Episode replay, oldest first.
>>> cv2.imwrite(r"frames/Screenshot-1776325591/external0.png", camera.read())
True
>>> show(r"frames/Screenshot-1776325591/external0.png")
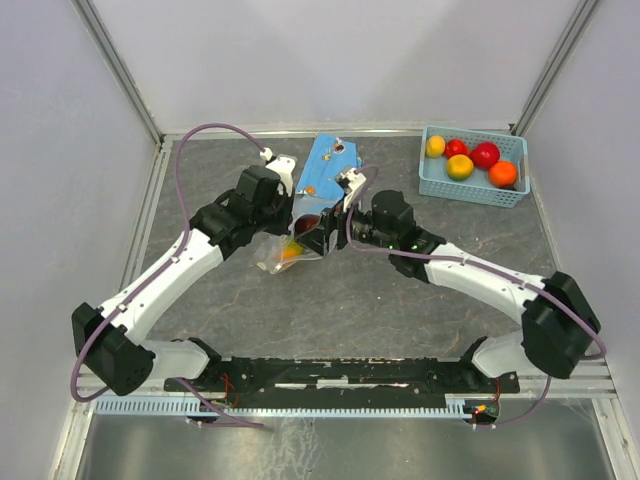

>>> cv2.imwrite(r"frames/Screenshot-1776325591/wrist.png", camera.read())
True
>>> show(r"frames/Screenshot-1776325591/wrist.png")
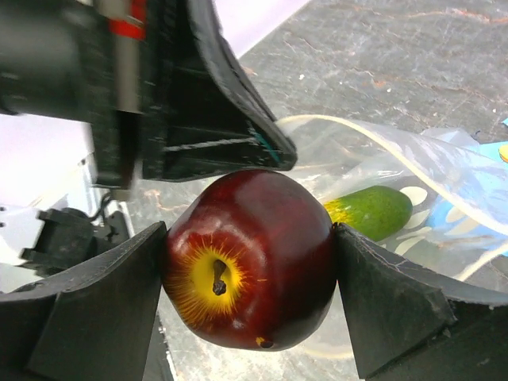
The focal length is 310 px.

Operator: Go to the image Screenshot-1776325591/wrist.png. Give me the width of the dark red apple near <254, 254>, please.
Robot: ~68 millimeters
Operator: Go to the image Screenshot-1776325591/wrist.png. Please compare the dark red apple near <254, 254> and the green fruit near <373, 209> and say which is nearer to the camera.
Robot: the dark red apple
